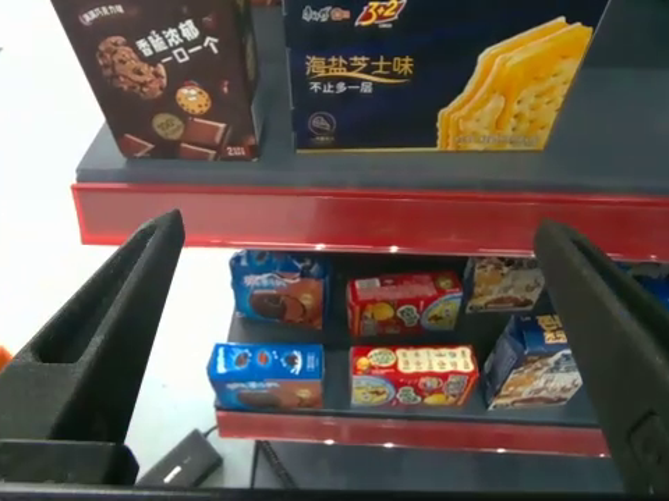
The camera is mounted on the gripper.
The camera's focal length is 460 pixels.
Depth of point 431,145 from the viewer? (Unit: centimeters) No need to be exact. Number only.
29
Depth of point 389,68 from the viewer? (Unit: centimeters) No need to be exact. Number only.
25
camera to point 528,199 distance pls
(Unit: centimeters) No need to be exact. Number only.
28
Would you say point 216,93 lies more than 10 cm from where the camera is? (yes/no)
yes
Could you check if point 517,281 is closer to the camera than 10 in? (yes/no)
no
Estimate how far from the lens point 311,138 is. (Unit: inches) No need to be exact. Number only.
11
